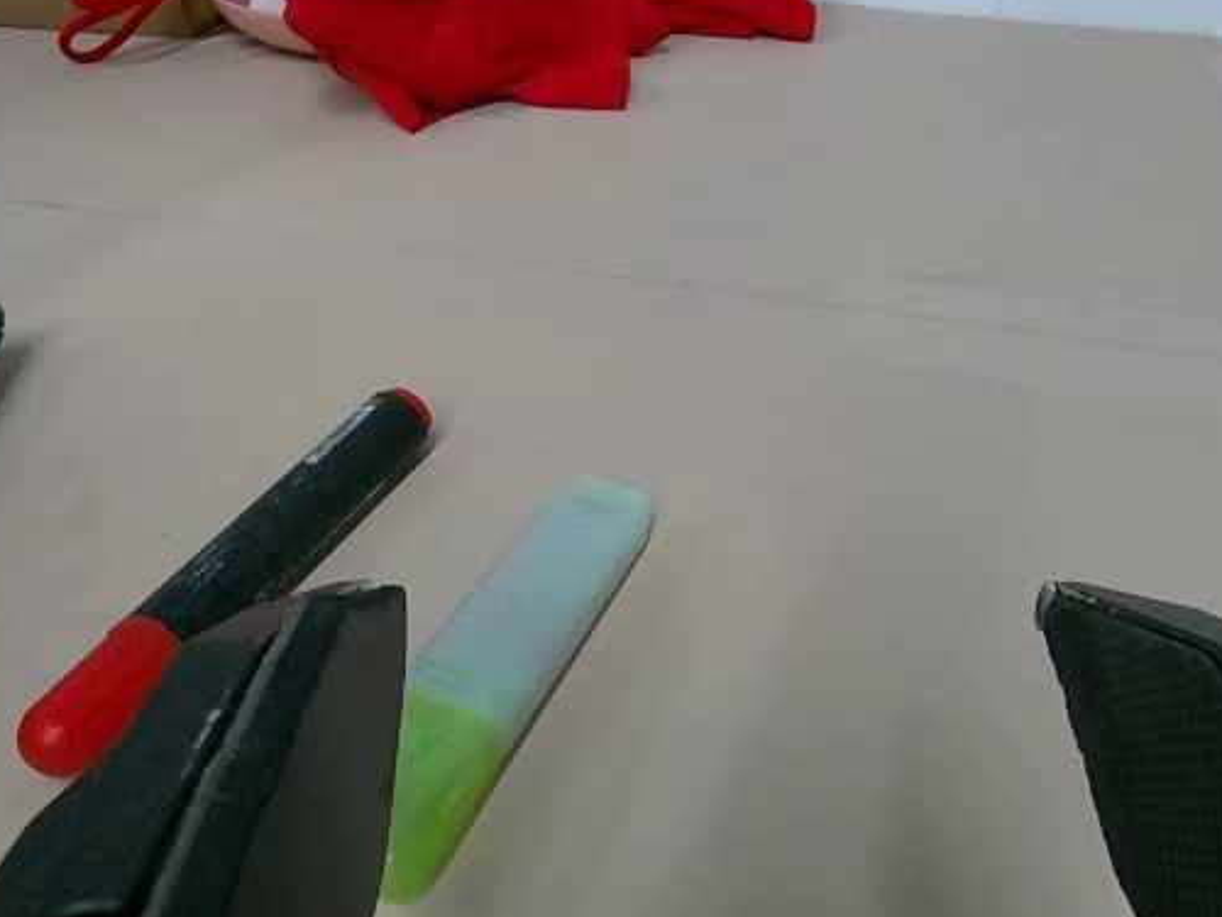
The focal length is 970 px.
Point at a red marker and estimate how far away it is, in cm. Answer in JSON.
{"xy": [274, 544], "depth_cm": 21.2}
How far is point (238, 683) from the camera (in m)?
0.07
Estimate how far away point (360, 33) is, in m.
0.45
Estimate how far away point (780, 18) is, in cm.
58.7
